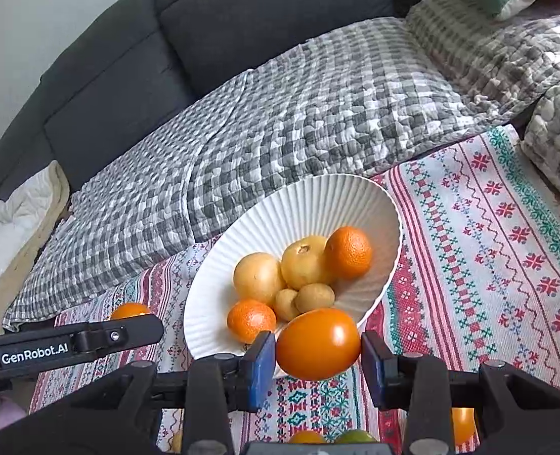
The z-distance from the camera to the plate @ x=320, y=202 is 36.1 cm.
The z-distance from the camera to the point at x=372, y=206 is 30.7 cm.
The z-distance from the camera to the patterned cloth @ x=498, y=262 is 23.4 cm.
The z-distance from the camera to the point at x=41, y=209 is 112.3 cm.
The z-distance from the camera to the point at x=364, y=347 is 12.4 cm.
The z-distance from the camera to the point at x=419, y=89 is 37.9 cm.
From the lens, the point at x=184, y=183 is about 50.6 cm away.
